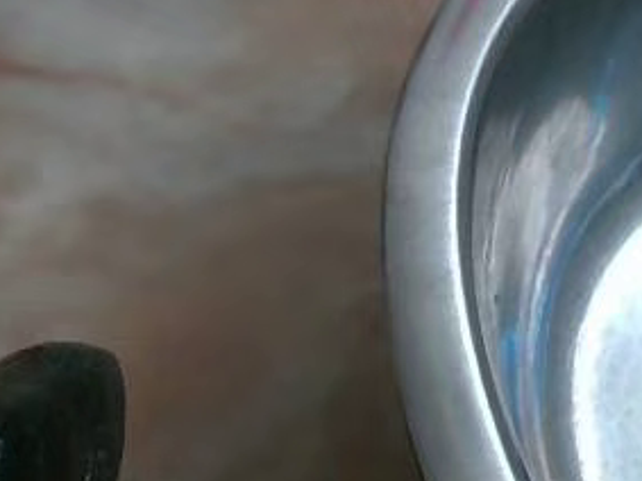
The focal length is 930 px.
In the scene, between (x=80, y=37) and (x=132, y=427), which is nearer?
(x=132, y=427)

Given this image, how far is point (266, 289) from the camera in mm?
141

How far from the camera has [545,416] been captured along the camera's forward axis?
0.422 feet

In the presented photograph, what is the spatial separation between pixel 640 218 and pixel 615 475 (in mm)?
45

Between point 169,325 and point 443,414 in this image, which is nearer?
point 443,414

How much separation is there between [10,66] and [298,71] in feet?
0.167

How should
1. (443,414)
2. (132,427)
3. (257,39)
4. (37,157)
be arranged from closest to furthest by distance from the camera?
1. (443,414)
2. (132,427)
3. (37,157)
4. (257,39)

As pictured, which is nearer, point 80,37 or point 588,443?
point 588,443

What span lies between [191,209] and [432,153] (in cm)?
6.2

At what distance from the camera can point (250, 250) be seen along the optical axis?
0.146 metres

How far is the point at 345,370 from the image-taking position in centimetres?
13.3

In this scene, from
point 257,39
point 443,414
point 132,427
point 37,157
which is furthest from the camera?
point 257,39

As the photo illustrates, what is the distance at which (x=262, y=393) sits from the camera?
0.426 feet

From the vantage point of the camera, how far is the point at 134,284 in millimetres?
140

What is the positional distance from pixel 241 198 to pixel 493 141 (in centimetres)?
5.1

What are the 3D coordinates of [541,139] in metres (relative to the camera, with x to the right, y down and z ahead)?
(0.032, -0.014, 0.133)

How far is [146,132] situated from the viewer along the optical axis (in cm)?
15.9

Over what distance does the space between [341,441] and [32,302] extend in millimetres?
50

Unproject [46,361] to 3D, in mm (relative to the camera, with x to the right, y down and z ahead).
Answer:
(-27, 12, 91)

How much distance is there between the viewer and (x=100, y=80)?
16.6 cm

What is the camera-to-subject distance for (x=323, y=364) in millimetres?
134

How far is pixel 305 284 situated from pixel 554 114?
45 mm

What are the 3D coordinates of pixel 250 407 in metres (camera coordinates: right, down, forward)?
(-0.010, 0.023, 0.128)
